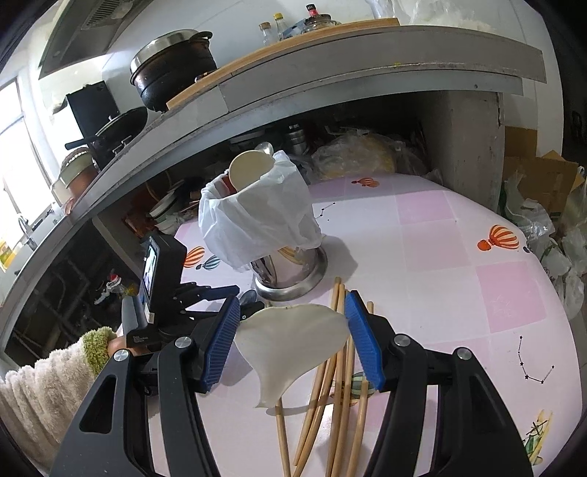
Given the black pot at pixel (172, 69) and the holder at pixel (289, 271), the farther one from the lens is the black pot.
In this photo, of the white spatula blade at pixel (293, 348) and the pink table at pixel (440, 235), the more distant one is the pink table.
The range from the camera to the chopsticks at pixel (338, 391) is 183 mm.
The photo places pixel (142, 115) at a depth of 699 mm.
